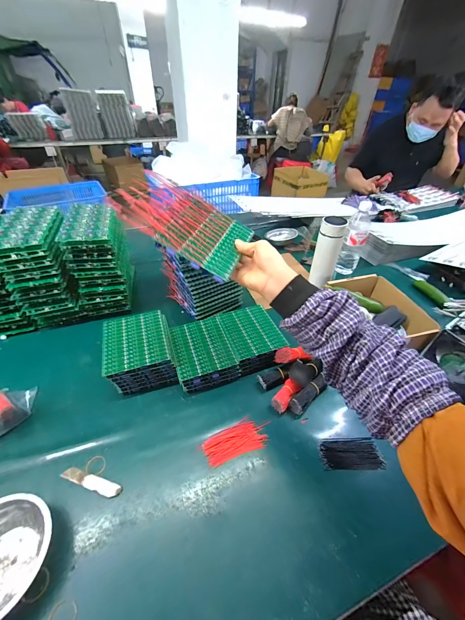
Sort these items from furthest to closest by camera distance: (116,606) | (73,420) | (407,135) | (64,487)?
1. (407,135)
2. (73,420)
3. (64,487)
4. (116,606)

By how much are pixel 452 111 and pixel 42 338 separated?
6.104 feet

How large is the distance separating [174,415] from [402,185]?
6.040ft

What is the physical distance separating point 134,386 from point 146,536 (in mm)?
240

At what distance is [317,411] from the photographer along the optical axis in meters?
0.497

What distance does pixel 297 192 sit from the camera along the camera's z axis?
7.170ft

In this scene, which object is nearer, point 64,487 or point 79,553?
point 79,553

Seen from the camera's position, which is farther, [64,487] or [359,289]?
[359,289]

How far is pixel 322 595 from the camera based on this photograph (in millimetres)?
311

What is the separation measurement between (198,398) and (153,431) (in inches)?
4.08

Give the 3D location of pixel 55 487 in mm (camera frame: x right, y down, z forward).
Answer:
(-275, 276, 388)

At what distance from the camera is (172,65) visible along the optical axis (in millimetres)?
1638

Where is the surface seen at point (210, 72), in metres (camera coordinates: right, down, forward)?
(-0.130, -1.415, 1.491)

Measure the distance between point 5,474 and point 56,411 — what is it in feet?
0.357

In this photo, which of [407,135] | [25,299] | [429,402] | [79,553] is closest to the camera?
[429,402]

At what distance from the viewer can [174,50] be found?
151.7 cm

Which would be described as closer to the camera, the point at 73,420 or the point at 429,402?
the point at 429,402

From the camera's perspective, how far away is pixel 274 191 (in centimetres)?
236.6

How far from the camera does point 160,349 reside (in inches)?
20.06

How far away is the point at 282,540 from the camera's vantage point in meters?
0.353

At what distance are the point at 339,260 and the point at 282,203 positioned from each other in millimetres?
660

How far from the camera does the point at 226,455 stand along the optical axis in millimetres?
432

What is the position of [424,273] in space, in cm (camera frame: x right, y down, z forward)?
(64.5, -12.3, 83.9)
